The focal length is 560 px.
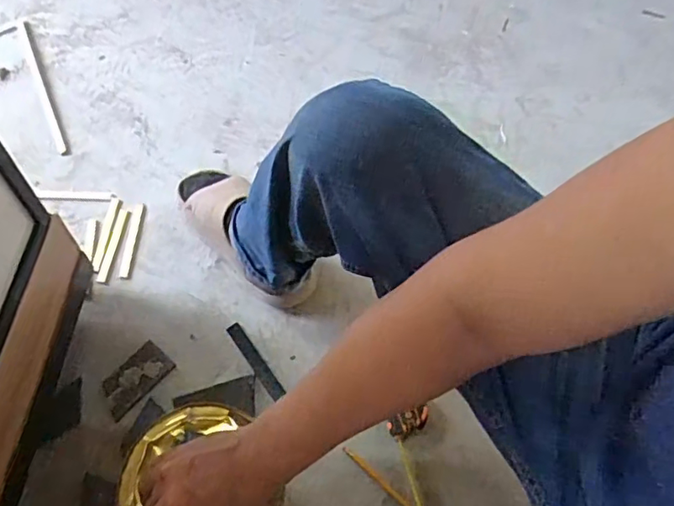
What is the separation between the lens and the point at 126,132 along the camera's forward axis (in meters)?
1.00

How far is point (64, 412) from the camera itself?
2.435ft

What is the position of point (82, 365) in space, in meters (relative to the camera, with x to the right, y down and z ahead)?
(-0.365, 0.161, 0.779)

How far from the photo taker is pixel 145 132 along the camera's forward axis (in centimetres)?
100.3

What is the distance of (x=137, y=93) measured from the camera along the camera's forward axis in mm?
1032

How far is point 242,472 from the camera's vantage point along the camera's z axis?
459mm

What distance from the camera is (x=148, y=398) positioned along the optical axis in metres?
0.77

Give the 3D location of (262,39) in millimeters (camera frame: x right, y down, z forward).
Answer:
(-154, -437, 1136)

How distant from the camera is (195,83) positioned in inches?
42.11

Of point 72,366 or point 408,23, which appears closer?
point 72,366

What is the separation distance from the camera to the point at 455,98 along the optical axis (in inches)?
44.09

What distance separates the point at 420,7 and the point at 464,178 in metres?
0.94

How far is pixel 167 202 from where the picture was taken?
0.94 m

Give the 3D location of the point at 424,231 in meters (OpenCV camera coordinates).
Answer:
(0.066, -0.016, 0.427)

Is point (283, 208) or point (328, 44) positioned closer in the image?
point (283, 208)

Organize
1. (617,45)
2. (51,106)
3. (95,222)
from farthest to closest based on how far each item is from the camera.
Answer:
(617,45) > (51,106) > (95,222)

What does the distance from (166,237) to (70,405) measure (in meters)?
0.30

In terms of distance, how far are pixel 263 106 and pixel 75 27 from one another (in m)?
0.43

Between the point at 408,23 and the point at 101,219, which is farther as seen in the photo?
the point at 408,23

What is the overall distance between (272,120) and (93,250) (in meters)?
0.41

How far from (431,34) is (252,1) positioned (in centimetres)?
38.5

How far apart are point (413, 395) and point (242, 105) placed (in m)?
0.79

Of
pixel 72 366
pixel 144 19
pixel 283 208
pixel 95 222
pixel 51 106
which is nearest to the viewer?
pixel 283 208
